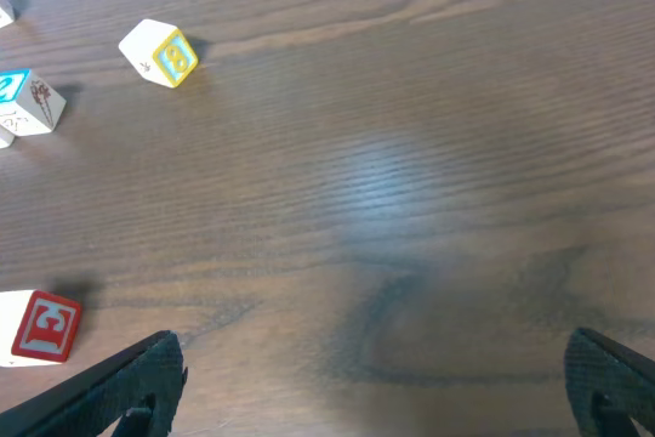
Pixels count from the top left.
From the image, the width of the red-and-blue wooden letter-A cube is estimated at 2.5 cm.
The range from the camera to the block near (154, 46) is 25.1 cm.
